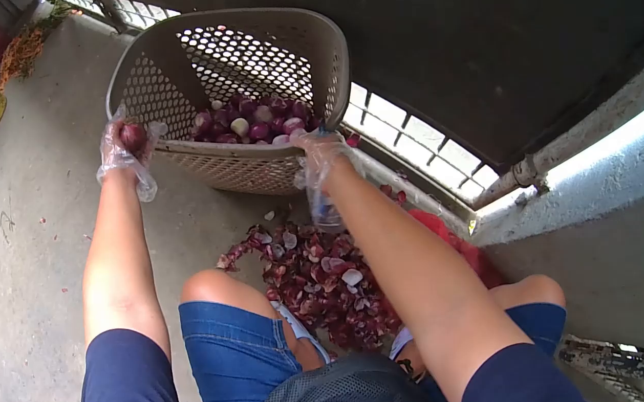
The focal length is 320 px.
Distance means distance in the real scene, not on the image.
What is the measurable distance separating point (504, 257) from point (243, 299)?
587 mm

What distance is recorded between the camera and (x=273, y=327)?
42.6 centimetres

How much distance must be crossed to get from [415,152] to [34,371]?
154.1 centimetres

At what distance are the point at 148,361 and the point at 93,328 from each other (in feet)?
0.219

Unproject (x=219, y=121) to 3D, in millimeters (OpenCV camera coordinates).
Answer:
(-259, -208, 764)

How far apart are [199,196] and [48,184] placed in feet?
2.170

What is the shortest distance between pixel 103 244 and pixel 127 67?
42.5cm

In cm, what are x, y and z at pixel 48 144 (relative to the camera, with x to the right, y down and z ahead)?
(-106.6, -24.5, 88.1)

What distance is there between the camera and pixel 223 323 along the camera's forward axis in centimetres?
38.2

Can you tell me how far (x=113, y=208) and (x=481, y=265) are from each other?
780mm

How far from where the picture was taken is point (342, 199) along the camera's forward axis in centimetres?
36.3

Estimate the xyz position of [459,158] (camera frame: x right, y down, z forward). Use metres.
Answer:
(0.409, -0.125, 0.861)

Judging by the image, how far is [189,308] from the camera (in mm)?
395

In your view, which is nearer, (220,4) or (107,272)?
(107,272)

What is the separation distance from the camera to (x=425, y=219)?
64.5cm

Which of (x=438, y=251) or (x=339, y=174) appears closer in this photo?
(x=438, y=251)

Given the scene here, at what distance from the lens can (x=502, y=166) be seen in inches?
23.15

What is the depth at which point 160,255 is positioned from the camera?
78.3 centimetres

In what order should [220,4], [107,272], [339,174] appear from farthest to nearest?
[220,4] > [339,174] > [107,272]

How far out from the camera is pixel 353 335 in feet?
2.440

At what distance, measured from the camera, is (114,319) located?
21.5 cm

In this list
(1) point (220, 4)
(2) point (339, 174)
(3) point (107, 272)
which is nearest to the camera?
(3) point (107, 272)
